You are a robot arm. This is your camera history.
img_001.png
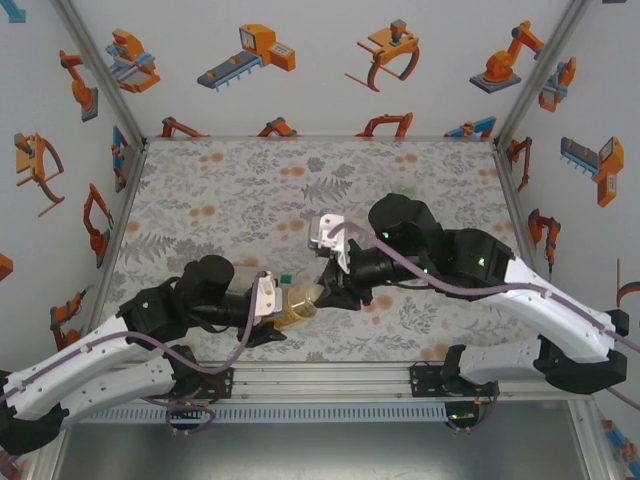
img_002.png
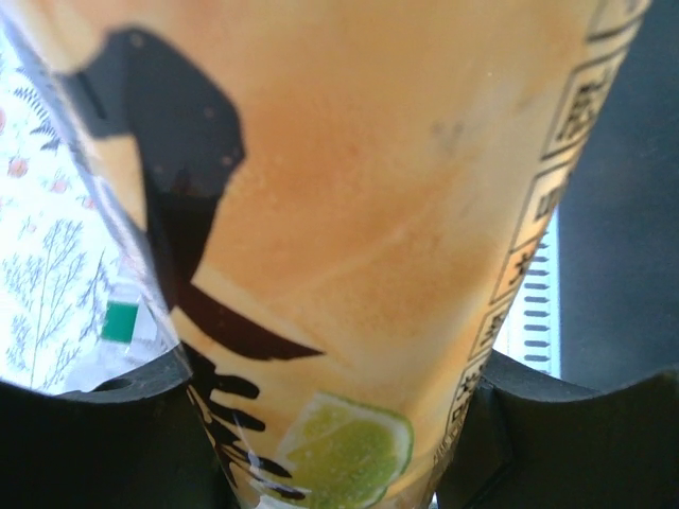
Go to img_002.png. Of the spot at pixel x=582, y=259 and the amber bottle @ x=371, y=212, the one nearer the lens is the amber bottle @ x=371, y=212.
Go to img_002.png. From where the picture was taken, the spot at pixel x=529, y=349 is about 322 millimeters away.
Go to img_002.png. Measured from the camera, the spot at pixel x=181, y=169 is 44 millimeters away.
